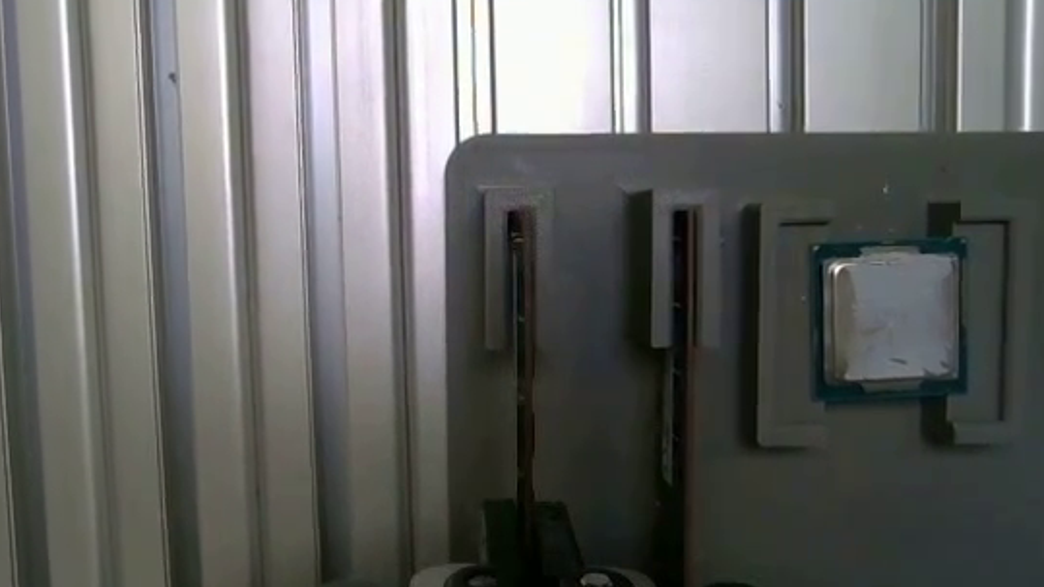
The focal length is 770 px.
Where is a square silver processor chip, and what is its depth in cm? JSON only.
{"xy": [890, 299], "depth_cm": 17.7}
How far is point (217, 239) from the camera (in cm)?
19.2
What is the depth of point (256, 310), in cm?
19.3
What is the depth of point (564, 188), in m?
0.187
